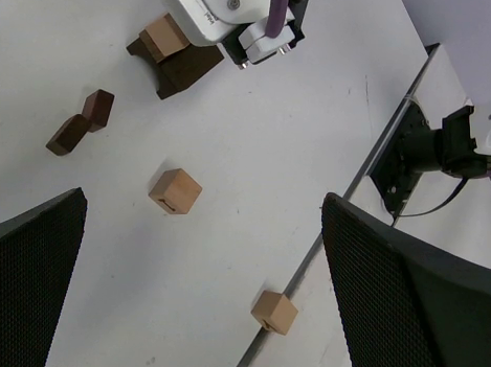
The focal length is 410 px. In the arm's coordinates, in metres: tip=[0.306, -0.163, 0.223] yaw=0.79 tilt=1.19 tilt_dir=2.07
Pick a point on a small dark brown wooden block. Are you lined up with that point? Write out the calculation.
Small dark brown wooden block: at (98, 102)
Spot straight below the gripper: (49, 219)
Gap right in the picture ≈ 0.021 m
Gap up in the picture ≈ 0.093 m
Picture right, in the arm's axes = (cos(yaw), sin(yaw)) = (cos(0.79), sin(0.79)) = (0.704, 0.710)
Picture up, in the arm's axes = (-sin(yaw), cos(yaw)) = (-0.710, 0.704)
Move = gap right × picture right + gap up × picture up = 0.021 × (0.704, 0.710) + 0.093 × (-0.710, 0.704) = (-0.051, 0.080) m
New position = tip + move = (0.306, -0.163) + (-0.051, 0.080) = (0.255, -0.083) m
Distance to move = √((-0.051)² + 0.080²) = 0.095 m
Lined up (within 0.02 m)? 0.095 ≥ 0.02, so no
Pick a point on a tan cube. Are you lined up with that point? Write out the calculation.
Tan cube: at (175, 191)
Spot straight below the gripper: (49, 219)
Gap right in the picture ≈ 0.097 m
Gap up in the picture ≈ 0.027 m
Picture right, in the arm's axes = (cos(yaw), sin(yaw)) = (cos(0.79), sin(0.79)) = (0.704, 0.710)
Picture up, in the arm's axes = (-sin(yaw), cos(yaw)) = (-0.710, 0.704)
Move = gap right × picture right + gap up × picture up = 0.097 × (0.704, 0.710) + 0.027 × (-0.710, 0.704) = (0.049, 0.088) m
New position = tip + move = (0.306, -0.163) + (0.049, 0.088) = (0.355, -0.075) m
Distance to move = √(0.049² + 0.088²) = 0.101 m
Lined up (within 0.02 m)? 0.101 ≥ 0.02, so no
